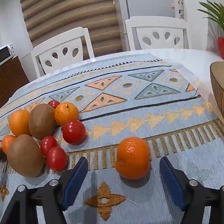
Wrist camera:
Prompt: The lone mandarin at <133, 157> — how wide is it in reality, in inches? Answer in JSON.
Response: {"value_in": 1.2}

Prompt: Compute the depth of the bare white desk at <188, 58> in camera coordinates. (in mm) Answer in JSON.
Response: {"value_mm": 352}

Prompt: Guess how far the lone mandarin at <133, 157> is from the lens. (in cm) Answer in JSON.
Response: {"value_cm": 10.1}

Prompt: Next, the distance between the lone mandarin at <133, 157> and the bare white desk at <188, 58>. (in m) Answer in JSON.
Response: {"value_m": 0.442}

